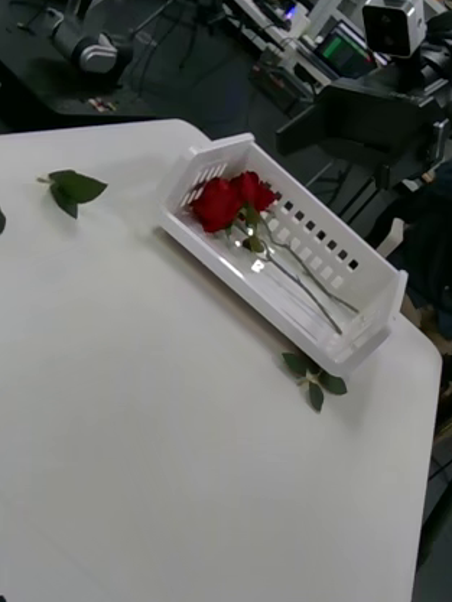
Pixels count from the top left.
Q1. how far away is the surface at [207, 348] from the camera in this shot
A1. About 0.687 m.

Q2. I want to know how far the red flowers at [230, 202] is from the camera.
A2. The red flowers at [230, 202] sits about 0.850 m away.

